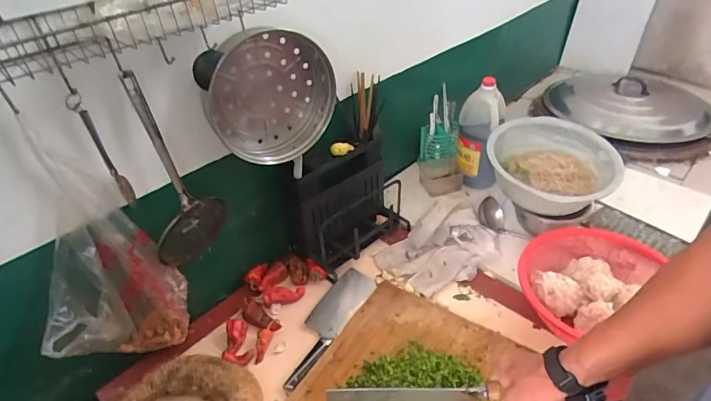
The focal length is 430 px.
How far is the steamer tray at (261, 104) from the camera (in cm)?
79.9
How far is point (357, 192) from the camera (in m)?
0.94
